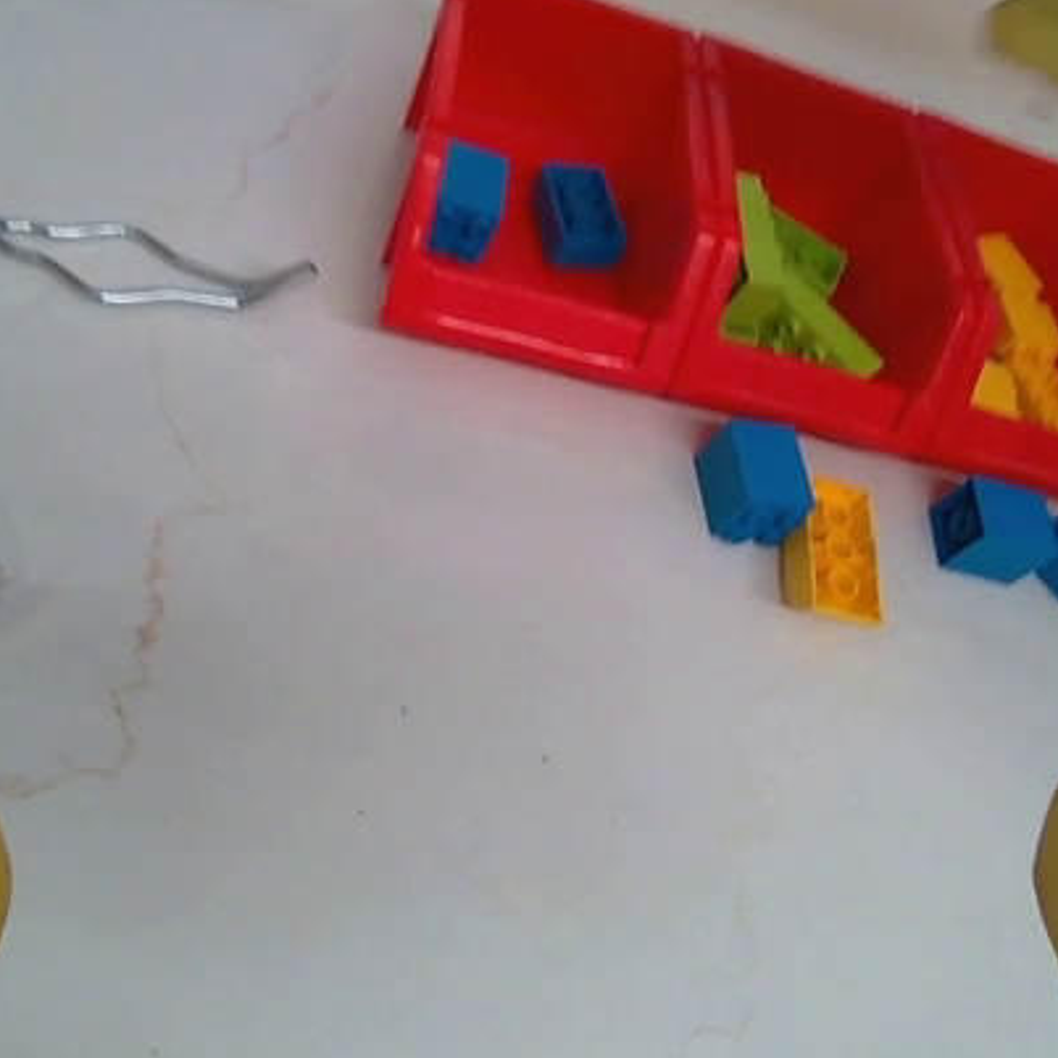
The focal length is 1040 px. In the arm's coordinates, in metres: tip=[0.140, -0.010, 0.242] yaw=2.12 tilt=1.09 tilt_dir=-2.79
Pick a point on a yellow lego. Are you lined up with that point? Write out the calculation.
Yellow lego: pixel (830, 564)
Going straight down, the gripper lands at: (223, 1054)
Offset right in the image ≈ 0.211 m
Offset up in the image ≈ 0.174 m
Image right, in the arm's axes = (cos(yaw), sin(yaw)) = (cos(2.12), sin(2.12)) = (-0.522, 0.853)
Image up, in the arm's axes = (-sin(yaw), cos(yaw)) = (-0.853, -0.522)
Move = offset right * image right + offset up * image up = 0.211 * (-0.522, 0.853) + 0.174 * (-0.853, -0.522) = (-0.259, 0.089) m
Target = tip + move = (0.140, -0.010) + (-0.259, 0.089) = (-0.119, 0.079) m
Length of the move = sqrt((-0.259)^2 + 0.089^2) = 0.274 m
Lined up (within 0.02 m)? 0.274 >= 0.02, so no
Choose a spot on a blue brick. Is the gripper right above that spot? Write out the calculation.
Blue brick: pixel (754, 480)
Going straight down, the gripper lands at: (223, 1054)
Offset right in the image ≈ 0.174 m
Offset up in the image ≈ 0.200 m
Image right, in the arm's axes = (cos(yaw), sin(yaw)) = (cos(2.12), sin(2.12)) = (-0.522, 0.853)
Image up, in the arm's axes = (-sin(yaw), cos(yaw)) = (-0.853, -0.522)
Move = offset right * image right + offset up * image up = 0.174 * (-0.522, 0.853) + 0.200 * (-0.853, -0.522) = (-0.261, 0.044) m
Target = tip + move = (0.140, -0.010) + (-0.261, 0.044) = (-0.121, 0.034) m
Length of the move = sqrt((-0.261)^2 + 0.044^2) = 0.265 m
Lined up (within 0.02 m)? 0.265 >= 0.02, so no
